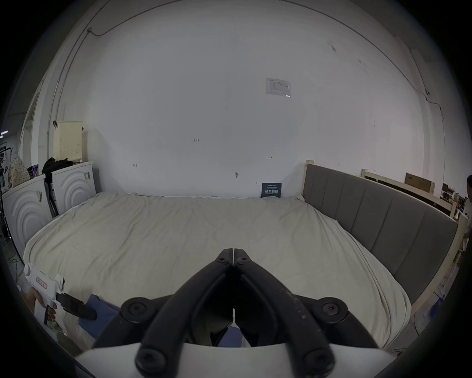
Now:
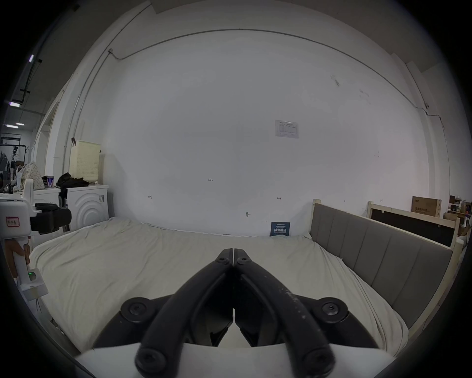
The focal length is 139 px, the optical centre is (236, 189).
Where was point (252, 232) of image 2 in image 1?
[242, 194]
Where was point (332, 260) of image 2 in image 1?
[327, 222]
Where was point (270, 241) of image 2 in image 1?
[261, 203]
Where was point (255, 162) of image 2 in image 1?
[243, 120]
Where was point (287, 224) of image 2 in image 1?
[279, 185]
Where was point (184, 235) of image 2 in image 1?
[171, 200]
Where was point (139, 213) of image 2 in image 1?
[125, 184]
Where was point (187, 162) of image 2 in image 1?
[172, 124]
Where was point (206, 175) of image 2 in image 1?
[192, 135]
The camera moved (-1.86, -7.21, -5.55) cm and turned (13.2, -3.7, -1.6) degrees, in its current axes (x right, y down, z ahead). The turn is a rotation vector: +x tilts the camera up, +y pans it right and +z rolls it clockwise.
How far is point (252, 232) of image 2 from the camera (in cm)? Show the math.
Same point in image 1: (242, 194)
Lens distortion: small
With the camera's turn undone = (242, 194) rotated by (-13.2, 3.7, 1.6) degrees = (251, 227)
Disparity in y = 227 − 232 = -5 px, too small to triangulate
Depth by eye ≈ 122.4 cm
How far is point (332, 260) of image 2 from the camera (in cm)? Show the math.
Same point in image 1: (327, 222)
Lens distortion: too large to triangulate
Depth by eye ≈ 61.3 cm
